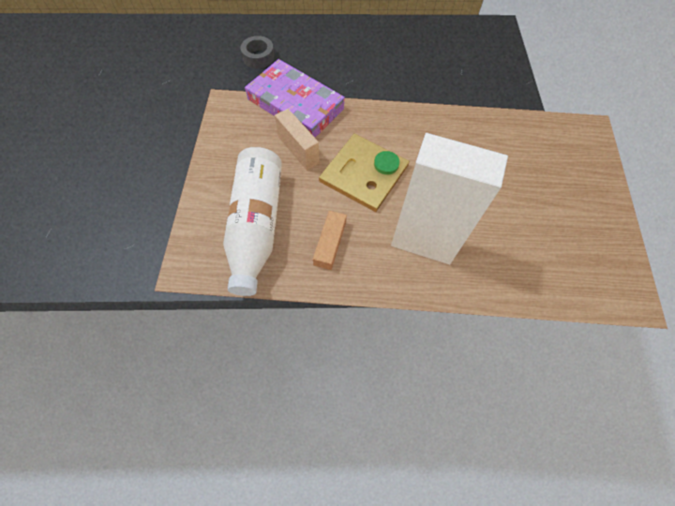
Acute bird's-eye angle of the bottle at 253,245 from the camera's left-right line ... 88°
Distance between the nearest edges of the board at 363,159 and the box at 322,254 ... 0.03 m
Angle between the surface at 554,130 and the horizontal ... 0°
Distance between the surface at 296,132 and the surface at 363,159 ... 0.09 m
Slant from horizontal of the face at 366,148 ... 0°
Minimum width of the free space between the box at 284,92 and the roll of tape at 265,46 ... 0.02 m
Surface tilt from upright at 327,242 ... 90°
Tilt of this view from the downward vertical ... 25°
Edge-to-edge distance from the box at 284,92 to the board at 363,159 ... 0.04 m
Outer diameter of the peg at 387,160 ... 0.03 m
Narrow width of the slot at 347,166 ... 0.01 m
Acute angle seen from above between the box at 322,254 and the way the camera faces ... 14°
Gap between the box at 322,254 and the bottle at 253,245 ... 0.05 m
